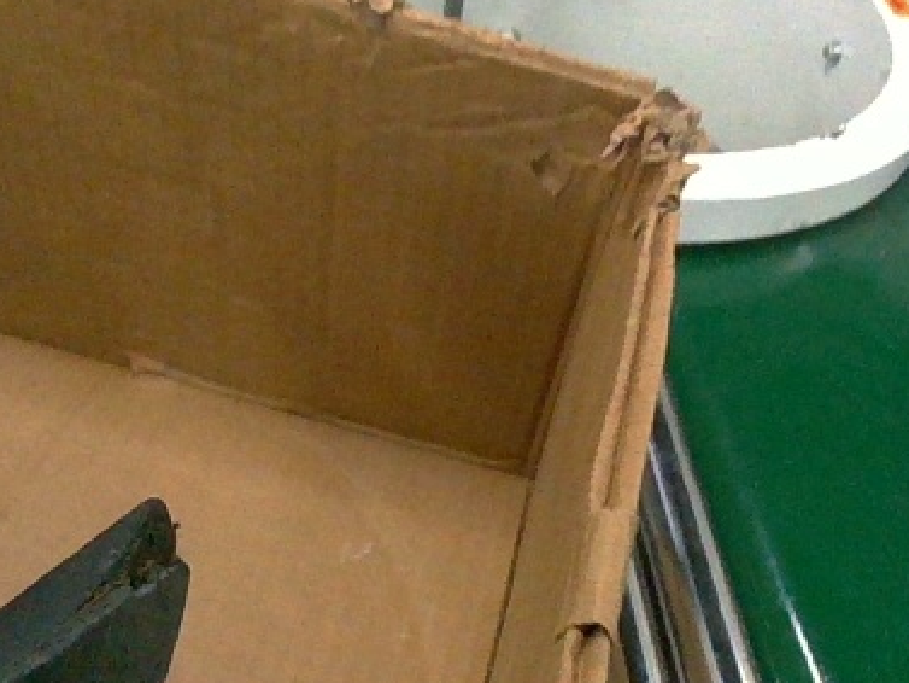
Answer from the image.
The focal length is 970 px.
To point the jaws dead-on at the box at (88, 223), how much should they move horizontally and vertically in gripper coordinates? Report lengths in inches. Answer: You'd move 6.5 in left and 3.2 in down.
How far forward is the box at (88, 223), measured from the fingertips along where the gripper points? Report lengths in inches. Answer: Close to 10.0 in.
